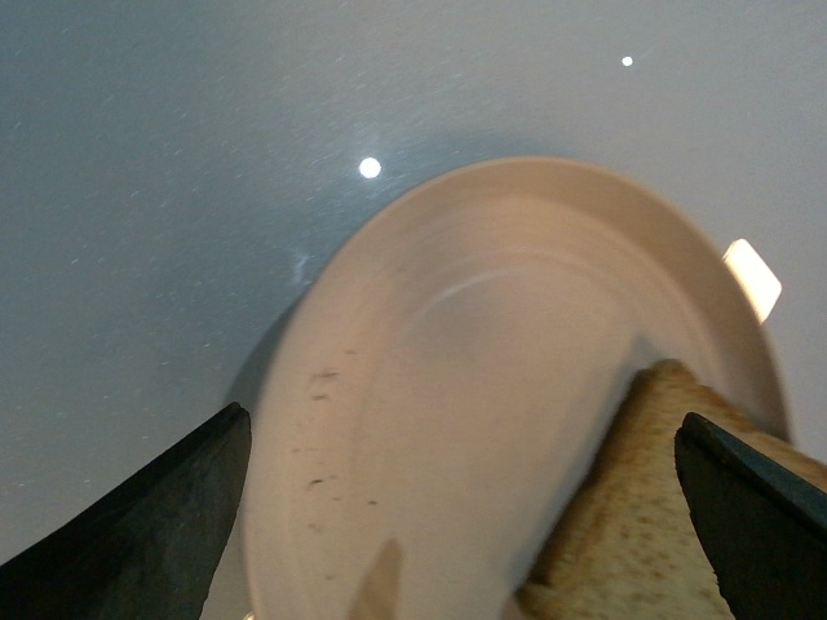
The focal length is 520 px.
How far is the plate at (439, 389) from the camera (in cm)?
18.9
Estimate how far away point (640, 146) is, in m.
0.26
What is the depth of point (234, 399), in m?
0.17
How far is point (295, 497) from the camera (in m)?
0.15
